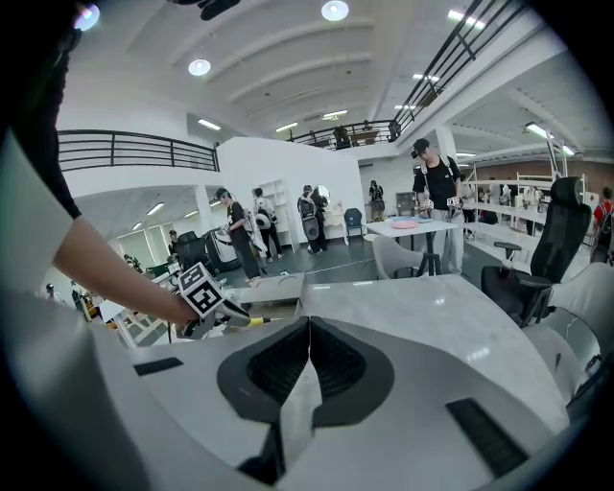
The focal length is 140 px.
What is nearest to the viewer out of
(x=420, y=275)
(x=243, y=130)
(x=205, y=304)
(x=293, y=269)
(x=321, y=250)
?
(x=205, y=304)

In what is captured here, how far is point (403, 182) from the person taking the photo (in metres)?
5.439

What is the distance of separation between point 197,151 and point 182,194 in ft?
4.896

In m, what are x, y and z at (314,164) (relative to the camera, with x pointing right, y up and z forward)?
(0.109, 2.058, 3.389)

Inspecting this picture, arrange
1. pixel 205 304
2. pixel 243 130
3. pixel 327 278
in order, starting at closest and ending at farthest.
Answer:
pixel 205 304 < pixel 327 278 < pixel 243 130

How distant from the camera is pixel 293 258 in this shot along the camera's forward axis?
3294 mm

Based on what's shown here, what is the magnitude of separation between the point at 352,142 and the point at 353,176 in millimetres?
2519

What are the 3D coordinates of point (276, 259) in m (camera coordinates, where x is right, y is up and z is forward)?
(-0.803, -0.343, 3.436)

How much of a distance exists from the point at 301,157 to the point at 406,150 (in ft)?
11.538

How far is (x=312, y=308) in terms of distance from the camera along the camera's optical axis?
1.592 feet

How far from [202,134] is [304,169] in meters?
5.151

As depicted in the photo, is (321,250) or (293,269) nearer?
(293,269)

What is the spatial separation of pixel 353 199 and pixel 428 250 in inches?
105.23

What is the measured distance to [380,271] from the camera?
745mm

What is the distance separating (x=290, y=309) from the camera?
0.476 meters

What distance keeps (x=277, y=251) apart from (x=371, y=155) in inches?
180.46

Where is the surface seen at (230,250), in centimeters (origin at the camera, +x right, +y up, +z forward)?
(-187.7, -13.0, 317.2)

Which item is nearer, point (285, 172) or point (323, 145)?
point (285, 172)

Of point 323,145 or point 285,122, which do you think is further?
point 285,122

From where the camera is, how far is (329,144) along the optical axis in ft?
15.356

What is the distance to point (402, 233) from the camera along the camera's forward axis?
40.06 inches

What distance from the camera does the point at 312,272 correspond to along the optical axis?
242.9cm

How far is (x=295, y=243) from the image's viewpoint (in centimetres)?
386.0
